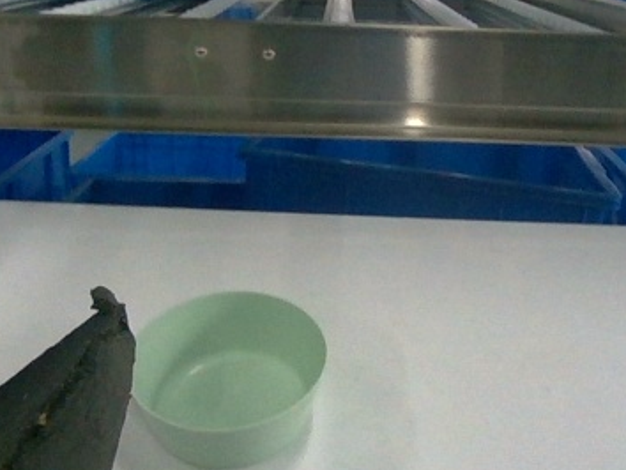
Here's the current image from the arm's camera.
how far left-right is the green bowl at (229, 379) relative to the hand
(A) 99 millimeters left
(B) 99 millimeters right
(A) 99 millimeters left
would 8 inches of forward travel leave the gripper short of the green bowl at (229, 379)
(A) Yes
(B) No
(A) Yes
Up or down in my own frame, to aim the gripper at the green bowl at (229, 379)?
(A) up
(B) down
(B) down
